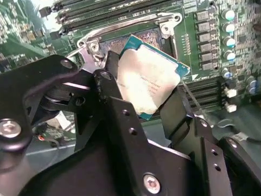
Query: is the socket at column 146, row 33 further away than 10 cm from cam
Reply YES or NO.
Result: YES.
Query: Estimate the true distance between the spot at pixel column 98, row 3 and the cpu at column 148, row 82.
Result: Straight line: 9.7 cm.
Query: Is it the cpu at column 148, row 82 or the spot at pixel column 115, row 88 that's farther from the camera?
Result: The cpu at column 148, row 82 is further.
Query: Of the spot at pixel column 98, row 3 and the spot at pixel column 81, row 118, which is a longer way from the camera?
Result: The spot at pixel column 98, row 3 sits farther back.
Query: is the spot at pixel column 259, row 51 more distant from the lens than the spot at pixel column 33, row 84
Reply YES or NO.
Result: YES.
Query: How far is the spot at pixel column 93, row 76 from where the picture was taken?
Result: Somewhere near 11.2 cm.
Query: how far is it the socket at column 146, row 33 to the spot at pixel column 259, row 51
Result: I'd say 11.8 cm.
